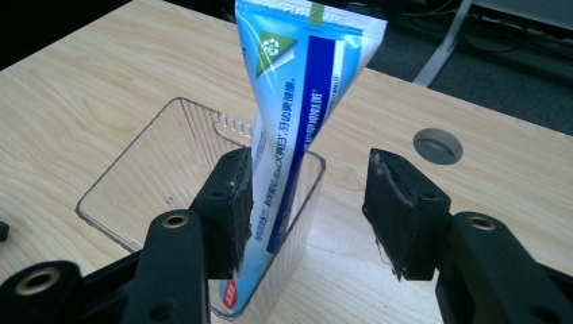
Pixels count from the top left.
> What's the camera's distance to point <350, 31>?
111 millimeters
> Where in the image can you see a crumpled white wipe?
Not in the image
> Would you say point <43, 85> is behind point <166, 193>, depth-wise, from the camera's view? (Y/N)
Y
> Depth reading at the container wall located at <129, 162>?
175 millimeters
